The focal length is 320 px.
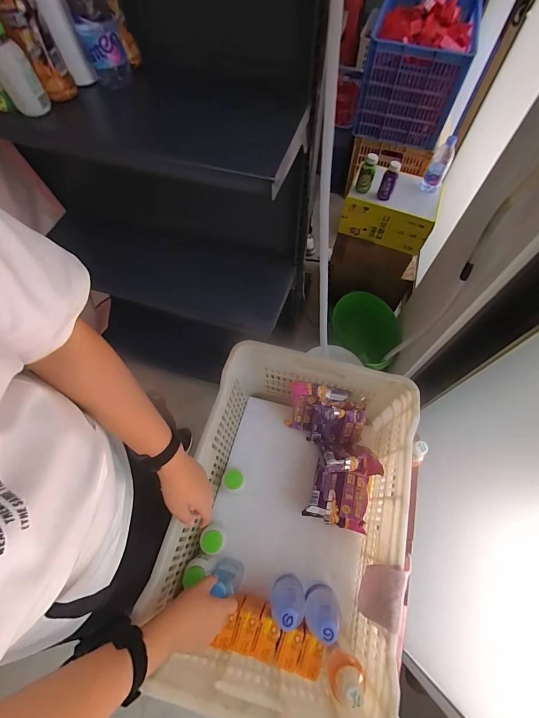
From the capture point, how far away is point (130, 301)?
3.520 feet

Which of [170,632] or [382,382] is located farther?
[382,382]

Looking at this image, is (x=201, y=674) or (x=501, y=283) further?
(x=501, y=283)

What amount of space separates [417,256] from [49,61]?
55.01 inches

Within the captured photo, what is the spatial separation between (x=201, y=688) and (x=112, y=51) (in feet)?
3.602

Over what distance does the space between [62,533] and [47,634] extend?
0.801ft

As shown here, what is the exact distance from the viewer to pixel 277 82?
0.676 metres

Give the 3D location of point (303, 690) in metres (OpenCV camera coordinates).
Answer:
(0.060, 0.568, 0.542)

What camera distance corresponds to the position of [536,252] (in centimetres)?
61.2

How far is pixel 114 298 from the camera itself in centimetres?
107.5

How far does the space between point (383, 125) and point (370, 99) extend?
6.12 inches

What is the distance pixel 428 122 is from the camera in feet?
5.316

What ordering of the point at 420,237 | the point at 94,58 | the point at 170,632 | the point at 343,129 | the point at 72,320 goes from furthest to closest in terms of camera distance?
the point at 343,129
the point at 420,237
the point at 94,58
the point at 170,632
the point at 72,320

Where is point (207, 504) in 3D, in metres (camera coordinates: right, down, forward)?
(-0.103, 0.247, 0.545)

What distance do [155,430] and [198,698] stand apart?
391 millimetres

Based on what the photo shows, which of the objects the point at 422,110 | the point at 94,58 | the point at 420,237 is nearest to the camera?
the point at 94,58

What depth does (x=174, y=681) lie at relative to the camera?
0.489 m

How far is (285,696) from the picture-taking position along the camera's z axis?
511 millimetres

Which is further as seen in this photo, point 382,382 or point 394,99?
point 394,99

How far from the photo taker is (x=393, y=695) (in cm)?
45.7

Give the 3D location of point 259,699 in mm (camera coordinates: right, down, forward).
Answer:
(-14, 525, 492)

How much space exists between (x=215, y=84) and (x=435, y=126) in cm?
146.5

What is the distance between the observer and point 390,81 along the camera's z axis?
4.934 ft
